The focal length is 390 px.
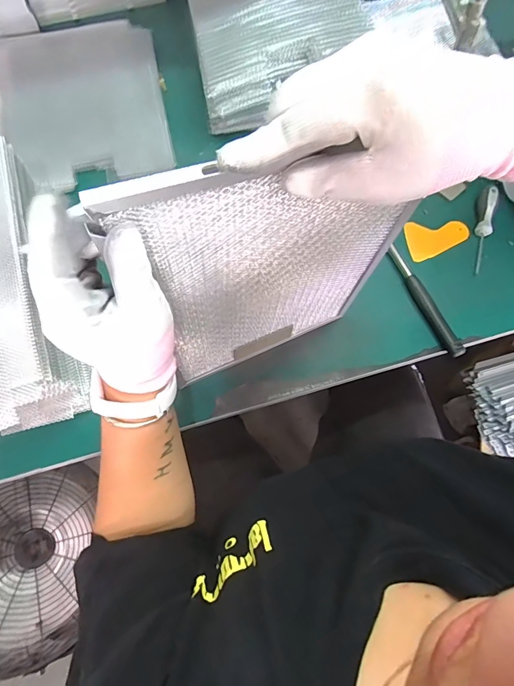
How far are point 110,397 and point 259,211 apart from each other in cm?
17.9

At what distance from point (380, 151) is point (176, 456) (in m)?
0.28

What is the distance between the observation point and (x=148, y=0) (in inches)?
30.77

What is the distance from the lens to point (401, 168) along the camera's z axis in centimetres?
21.5

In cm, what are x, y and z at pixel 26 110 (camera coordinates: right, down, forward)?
(-38.4, -38.7, 65.1)

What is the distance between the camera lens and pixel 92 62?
2.339ft

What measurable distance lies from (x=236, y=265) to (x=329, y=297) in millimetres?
203

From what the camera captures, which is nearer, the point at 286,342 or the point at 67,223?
the point at 67,223

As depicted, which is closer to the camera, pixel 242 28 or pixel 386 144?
pixel 386 144

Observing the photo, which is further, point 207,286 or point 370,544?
point 207,286

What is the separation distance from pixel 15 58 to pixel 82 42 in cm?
12.2

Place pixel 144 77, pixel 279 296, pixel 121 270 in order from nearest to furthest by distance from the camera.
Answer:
pixel 121 270 → pixel 279 296 → pixel 144 77

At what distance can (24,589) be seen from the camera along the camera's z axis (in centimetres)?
79.1

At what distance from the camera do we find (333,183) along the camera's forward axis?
0.774ft

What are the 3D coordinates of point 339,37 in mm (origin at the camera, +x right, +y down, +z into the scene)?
(120, -444, 589)

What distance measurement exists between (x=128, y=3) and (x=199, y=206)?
0.81 metres

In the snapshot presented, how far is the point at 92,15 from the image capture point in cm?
78.0

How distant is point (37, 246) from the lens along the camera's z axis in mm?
201

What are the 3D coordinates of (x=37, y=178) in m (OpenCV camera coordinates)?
(-0.345, -0.258, 0.610)

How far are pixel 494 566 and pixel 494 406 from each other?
565 millimetres

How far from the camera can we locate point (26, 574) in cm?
80.4

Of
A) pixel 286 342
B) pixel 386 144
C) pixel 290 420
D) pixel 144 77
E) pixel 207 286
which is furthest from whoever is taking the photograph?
pixel 290 420

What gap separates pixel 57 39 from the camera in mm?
746
